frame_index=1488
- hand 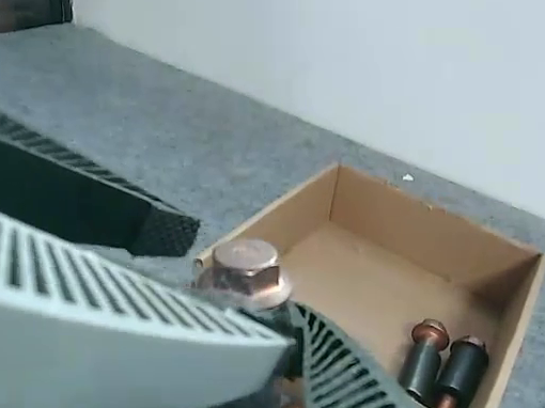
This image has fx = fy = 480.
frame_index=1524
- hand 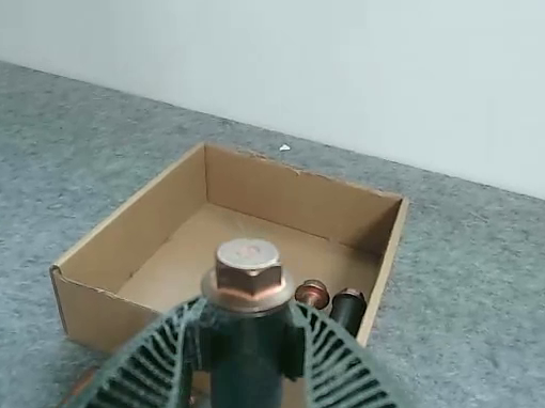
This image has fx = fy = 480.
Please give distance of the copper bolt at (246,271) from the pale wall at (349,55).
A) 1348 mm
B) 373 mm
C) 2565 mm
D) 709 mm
B
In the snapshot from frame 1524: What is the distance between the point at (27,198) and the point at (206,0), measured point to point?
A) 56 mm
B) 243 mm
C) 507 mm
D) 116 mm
B
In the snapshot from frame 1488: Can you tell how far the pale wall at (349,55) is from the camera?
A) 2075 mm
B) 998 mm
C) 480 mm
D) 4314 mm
C
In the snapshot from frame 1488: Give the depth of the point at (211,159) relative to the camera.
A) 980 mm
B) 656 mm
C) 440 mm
C
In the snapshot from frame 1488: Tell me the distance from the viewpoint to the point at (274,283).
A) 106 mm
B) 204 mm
A
